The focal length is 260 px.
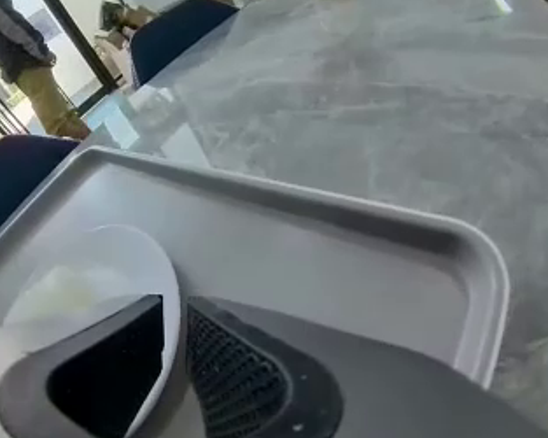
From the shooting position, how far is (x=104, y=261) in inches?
6.12

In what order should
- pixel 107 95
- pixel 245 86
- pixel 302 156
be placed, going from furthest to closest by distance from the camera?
1. pixel 107 95
2. pixel 245 86
3. pixel 302 156

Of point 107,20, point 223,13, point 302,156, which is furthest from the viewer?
point 107,20

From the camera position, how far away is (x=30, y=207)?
0.787 ft

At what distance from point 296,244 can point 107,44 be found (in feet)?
11.996

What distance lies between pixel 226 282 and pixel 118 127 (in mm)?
342

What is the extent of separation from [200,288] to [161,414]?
0.072 meters

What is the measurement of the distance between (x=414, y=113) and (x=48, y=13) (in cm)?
410.4

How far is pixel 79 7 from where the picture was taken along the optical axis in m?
2.164

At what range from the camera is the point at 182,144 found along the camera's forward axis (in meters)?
0.256

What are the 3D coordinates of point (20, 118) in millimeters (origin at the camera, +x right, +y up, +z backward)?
(-3034, 1169, -2069)

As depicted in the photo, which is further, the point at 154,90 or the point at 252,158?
the point at 154,90

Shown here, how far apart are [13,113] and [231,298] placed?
148.60 inches

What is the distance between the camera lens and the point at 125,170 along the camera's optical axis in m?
0.249

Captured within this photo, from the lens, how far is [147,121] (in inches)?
12.75

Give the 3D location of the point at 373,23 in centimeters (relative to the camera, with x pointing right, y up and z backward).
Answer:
(15.9, 25.7, -32.4)

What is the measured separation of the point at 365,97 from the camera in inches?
8.90

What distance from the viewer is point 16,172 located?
334 millimetres

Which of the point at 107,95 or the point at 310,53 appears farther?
the point at 107,95

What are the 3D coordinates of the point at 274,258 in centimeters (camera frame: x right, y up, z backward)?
(0.0, -2.2, -15.6)

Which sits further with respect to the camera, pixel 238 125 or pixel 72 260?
pixel 238 125

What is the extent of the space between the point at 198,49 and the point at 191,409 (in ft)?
1.963

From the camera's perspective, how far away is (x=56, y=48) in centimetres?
215.0
